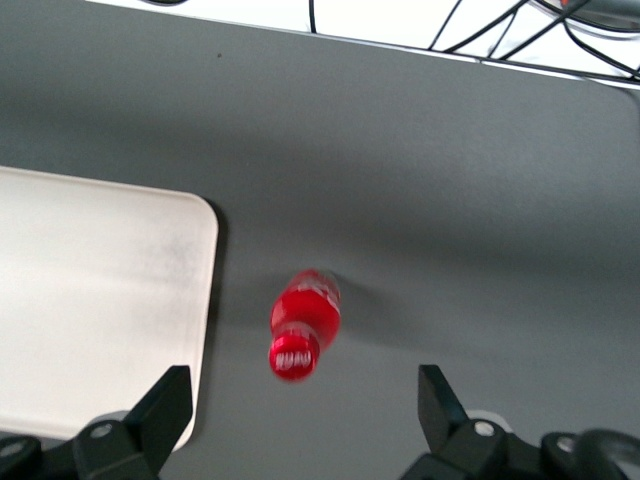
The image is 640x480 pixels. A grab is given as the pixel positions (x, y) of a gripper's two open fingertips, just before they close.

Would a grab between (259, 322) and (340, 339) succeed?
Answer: Yes

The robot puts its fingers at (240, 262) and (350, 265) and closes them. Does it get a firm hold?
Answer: No

